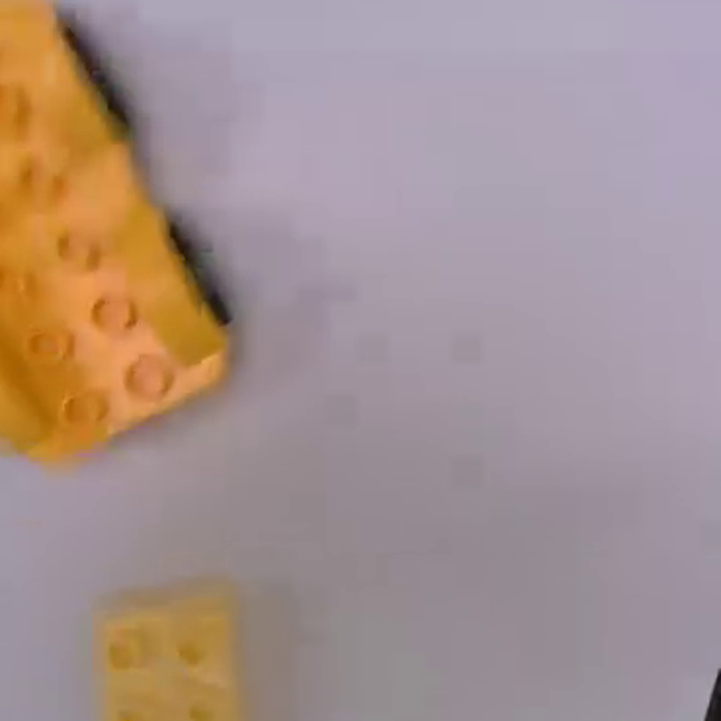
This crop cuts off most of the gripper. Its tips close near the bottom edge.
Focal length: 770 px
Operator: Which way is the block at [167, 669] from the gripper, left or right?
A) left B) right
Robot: A
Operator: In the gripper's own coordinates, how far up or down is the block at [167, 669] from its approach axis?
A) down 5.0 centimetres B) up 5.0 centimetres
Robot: A
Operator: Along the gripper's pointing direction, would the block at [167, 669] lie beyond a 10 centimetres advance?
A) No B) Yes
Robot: A
